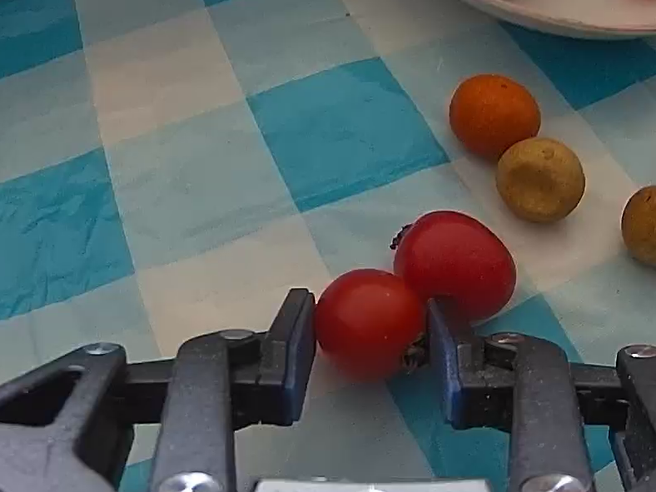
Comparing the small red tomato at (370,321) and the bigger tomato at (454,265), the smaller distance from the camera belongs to the small red tomato.
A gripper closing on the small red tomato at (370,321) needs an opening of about 1.0 in.
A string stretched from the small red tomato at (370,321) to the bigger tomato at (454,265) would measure 1.3 in.
